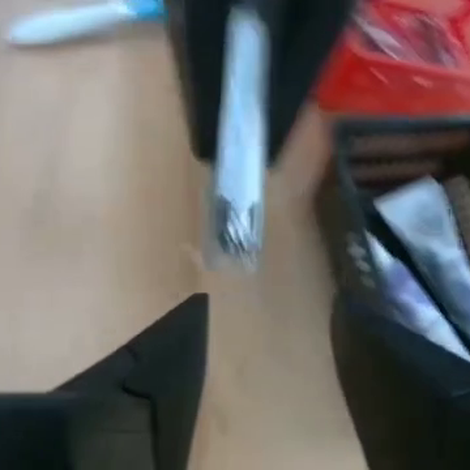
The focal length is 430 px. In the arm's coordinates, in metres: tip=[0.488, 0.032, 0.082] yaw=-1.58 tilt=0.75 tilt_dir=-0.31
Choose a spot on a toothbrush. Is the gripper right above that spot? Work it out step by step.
Toothbrush: at (54, 26)
Where the gripper would land: (209, 345)
Error right in the picture ≈ -0.084 m
Error up in the picture ≈ 0.150 m
Picture right, in the arm's axes = (cos(yaw), sin(yaw)) = (cos(-1.58), sin(-1.58)) = (-0.009, -1.000)
Picture up, in the arm's axes = (-sin(yaw), cos(yaw)) = (1.000, -0.009)
Move = error right × picture right + error up × picture up = -0.084 × (-0.009, -1.000) + 0.150 × (1.000, -0.009) = (0.151, 0.083) m
Goal = tip + move = (0.488, 0.032) + (0.151, 0.083) = (0.639, 0.115) m
Distance to move = √(0.151² + 0.083²) = 0.172 m
Lined up (within 0.02 m)? 0.172 ≥ 0.02, so no
